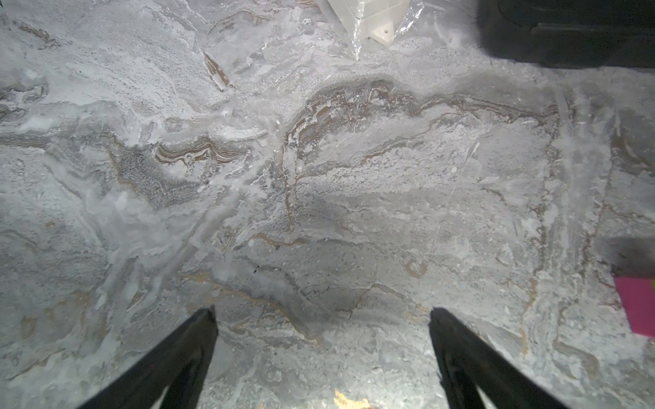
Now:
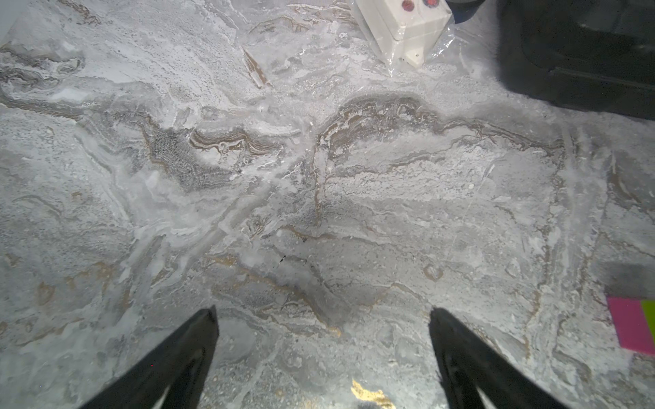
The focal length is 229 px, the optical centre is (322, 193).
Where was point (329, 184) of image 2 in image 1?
[299, 185]
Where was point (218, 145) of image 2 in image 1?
[184, 157]
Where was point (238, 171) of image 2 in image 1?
[206, 182]
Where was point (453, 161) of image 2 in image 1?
[433, 144]
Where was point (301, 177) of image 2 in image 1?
[270, 181]
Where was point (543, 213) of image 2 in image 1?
[537, 191]
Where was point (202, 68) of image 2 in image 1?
[163, 78]
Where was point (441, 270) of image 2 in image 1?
[425, 265]
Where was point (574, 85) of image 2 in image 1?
[563, 40]
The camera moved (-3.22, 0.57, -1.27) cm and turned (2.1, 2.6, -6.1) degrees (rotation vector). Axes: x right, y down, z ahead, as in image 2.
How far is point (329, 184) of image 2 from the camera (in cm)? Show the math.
In image 1: (299, 185)
Lens distortion: small
With the camera's turn undone = (299, 185) rotated by (-2.1, -2.6, 6.1) degrees = (289, 190)
Disparity in x = 289 - 329 = -40 px
Pixels from centre = 289 - 322 = -33 px
Depth = (focal length * move right - pixels from centre * move ahead) / disparity = (229 * (-3.22) - (-33) * (-1.27)) / (-40) = (-737.38 - 41.91) / (-40) = -779.29 / (-40) = 19.5 cm
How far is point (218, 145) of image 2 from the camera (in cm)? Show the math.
In image 1: (184, 157)
Lens distortion: small
With the camera's turn undone = (184, 157) rotated by (-2.1, -2.6, 6.1) degrees = (175, 149)
Disparity in x = 175 - 218 = -43 px
Pixels from centre = 175 - 322 = -147 px
Depth = (focal length * move right - pixels from centre * move ahead) / disparity = (229 * (-3.22) - (-147) * (-1.27)) / (-43) = (-737.38 - 186.69) / (-43) = -924.07 / (-43) = 21.5 cm
